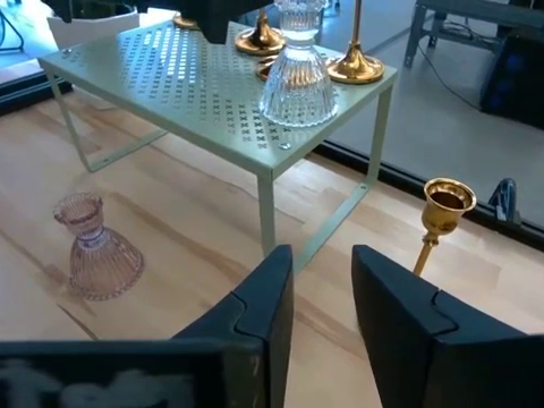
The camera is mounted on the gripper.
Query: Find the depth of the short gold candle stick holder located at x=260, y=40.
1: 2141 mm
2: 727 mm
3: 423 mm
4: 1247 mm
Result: 3
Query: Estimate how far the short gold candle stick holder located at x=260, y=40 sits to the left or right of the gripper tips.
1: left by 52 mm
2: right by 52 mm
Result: 1
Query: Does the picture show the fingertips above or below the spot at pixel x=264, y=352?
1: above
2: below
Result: 1
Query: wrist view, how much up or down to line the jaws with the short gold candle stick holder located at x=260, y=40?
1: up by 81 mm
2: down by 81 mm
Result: 1
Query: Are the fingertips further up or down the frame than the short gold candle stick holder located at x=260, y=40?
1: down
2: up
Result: 1
